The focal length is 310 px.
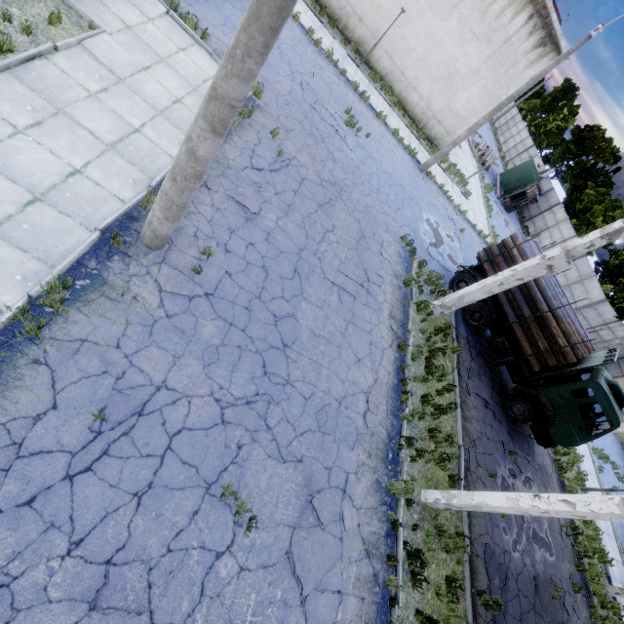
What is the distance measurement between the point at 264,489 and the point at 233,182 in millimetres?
7615

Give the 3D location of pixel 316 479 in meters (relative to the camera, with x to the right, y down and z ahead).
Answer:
(0.10, 3.68, 6.86)

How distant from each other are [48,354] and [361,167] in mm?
13469

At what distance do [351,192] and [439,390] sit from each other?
8.36m

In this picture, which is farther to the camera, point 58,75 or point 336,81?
point 336,81

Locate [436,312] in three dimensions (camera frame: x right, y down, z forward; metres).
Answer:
(5.11, 0.02, 12.84)

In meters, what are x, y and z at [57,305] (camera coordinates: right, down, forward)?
(-3.98, -0.10, 4.88)

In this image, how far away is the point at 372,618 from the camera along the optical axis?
6480mm

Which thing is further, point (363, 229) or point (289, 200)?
point (363, 229)

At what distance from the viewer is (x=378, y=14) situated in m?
18.5

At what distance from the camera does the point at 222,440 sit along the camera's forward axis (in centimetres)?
592

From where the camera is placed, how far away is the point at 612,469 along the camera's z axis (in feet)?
70.2

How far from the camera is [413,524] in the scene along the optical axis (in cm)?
811

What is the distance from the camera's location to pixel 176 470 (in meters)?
5.27

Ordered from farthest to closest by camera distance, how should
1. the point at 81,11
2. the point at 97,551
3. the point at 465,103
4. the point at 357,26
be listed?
the point at 465,103 → the point at 357,26 → the point at 81,11 → the point at 97,551

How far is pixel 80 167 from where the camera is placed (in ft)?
20.2

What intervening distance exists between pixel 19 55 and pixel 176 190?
468 cm

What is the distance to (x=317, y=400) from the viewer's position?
25.2 feet

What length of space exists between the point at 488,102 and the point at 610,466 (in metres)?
26.0

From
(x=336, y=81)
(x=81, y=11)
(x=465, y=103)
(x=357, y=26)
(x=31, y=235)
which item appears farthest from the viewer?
(x=465, y=103)

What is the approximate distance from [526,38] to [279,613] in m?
27.5

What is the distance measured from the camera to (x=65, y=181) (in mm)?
5875

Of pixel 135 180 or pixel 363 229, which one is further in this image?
pixel 363 229
